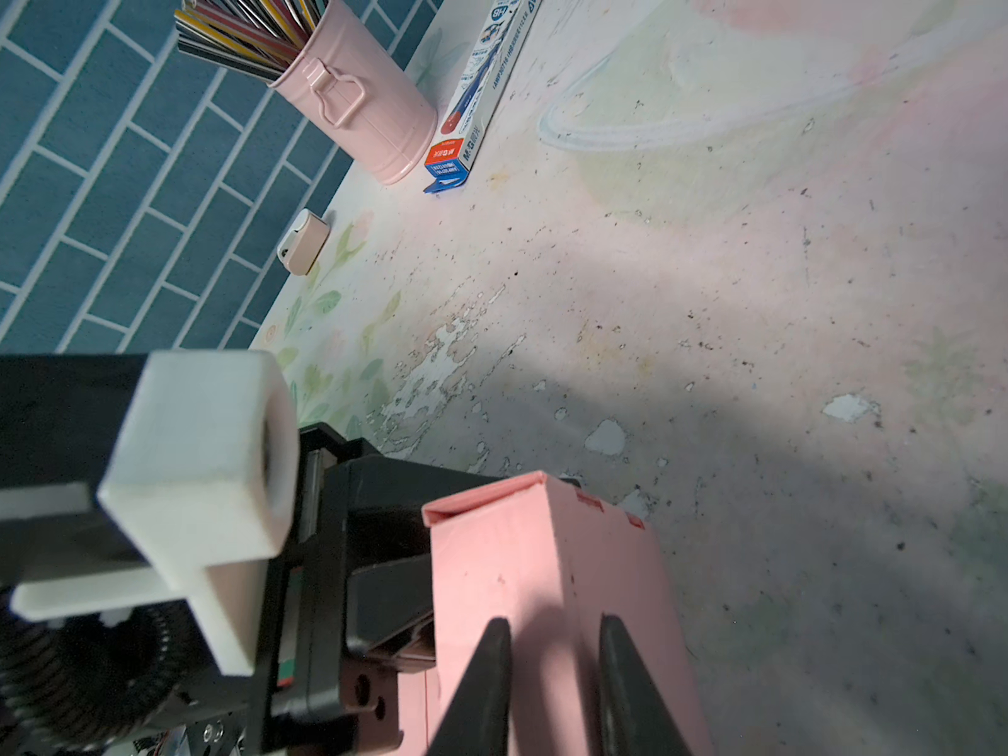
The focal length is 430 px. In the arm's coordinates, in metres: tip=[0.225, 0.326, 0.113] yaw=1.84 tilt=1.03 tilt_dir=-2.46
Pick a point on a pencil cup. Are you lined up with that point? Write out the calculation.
Pencil cup: at (344, 82)
Going straight down, the gripper lands at: (554, 639)
Offset right in the image ≈ -0.205 m
Offset up in the image ≈ 0.382 m
Image right, in the arm's axes = (cos(yaw), sin(yaw)) = (cos(1.84), sin(1.84)) = (-0.266, 0.964)
Image up, in the arm's axes = (-sin(yaw), cos(yaw)) = (-0.964, -0.266)
Move = offset right · image right + offset up · image up = -0.205 · (-0.266, 0.964) + 0.382 · (-0.964, -0.266) = (-0.314, -0.299) m
New position = tip + move = (0.225, 0.326) + (-0.314, -0.299) = (-0.089, 0.027) m
Length of the move = √((-0.314)² + (-0.299)²) = 0.434 m
Lined up (within 0.02 m)? 0.434 ≥ 0.02, so no
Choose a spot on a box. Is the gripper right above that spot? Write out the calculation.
Box: at (465, 116)
Going straight down, the gripper lands at: (554, 639)
Offset right in the image ≈ -0.132 m
Offset up in the image ≈ 0.369 m
Image right, in the arm's axes = (cos(yaw), sin(yaw)) = (cos(1.84), sin(1.84)) = (-0.266, 0.964)
Image up, in the arm's axes = (-sin(yaw), cos(yaw)) = (-0.964, -0.266)
Move = offset right · image right + offset up · image up = -0.132 · (-0.266, 0.964) + 0.369 · (-0.964, -0.266) = (-0.321, -0.225) m
New position = tip + move = (0.225, 0.326) + (-0.321, -0.225) = (-0.096, 0.101) m
Length of the move = √((-0.321)² + (-0.225)²) = 0.392 m
Lined up (within 0.02 m)? 0.392 ≥ 0.02, so no
